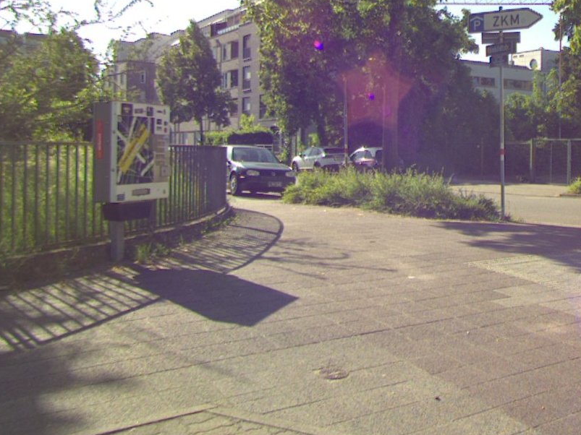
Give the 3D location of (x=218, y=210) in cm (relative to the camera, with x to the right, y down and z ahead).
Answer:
(-113, -13, 1231)

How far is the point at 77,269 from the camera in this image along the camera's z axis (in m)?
7.83

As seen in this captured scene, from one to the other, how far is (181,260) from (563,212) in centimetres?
861

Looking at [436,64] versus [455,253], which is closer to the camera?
[455,253]

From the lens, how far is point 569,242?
9.01 meters

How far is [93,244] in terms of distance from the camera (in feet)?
27.0

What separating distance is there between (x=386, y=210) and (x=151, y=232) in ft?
18.0

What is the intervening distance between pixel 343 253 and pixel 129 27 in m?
6.29

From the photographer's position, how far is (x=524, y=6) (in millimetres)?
11647

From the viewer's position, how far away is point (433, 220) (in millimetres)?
11941

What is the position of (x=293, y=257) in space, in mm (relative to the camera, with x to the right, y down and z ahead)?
(57, 420, 8186)

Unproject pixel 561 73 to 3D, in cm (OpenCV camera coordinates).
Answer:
(1714, -874, 4300)

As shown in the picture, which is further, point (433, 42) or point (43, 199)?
point (433, 42)

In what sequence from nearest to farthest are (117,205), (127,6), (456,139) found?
1. (117,205)
2. (127,6)
3. (456,139)

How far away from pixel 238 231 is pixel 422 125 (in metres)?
30.3

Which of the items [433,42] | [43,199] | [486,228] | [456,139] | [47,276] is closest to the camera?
[47,276]

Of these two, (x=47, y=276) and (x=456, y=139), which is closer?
(x=47, y=276)

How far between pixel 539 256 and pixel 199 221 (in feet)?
15.8

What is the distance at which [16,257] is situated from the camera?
23.9 feet

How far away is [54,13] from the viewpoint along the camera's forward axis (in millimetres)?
11941

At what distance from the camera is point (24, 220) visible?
292 inches

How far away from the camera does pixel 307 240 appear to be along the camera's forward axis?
31.1 feet

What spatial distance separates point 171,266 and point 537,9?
7639 millimetres
